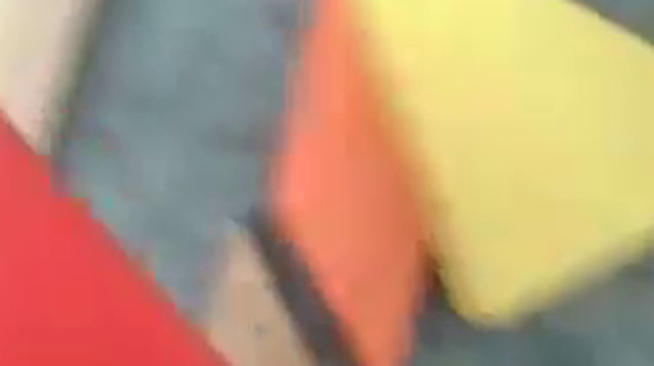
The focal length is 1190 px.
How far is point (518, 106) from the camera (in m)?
0.180
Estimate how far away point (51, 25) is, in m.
0.170
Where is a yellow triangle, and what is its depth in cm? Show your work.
Pixel: (565, 143)
Opposite edges: (437, 251), (575, 3)
Size in pixels = sqrt((575 - 437)^2 + (251 - 3)^2) = 284 px
True size: about 4.2 cm
Depth = focal length * true size / size in pixels = 1190 * 4.2 / 284 = 17.6 cm
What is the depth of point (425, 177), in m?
0.180
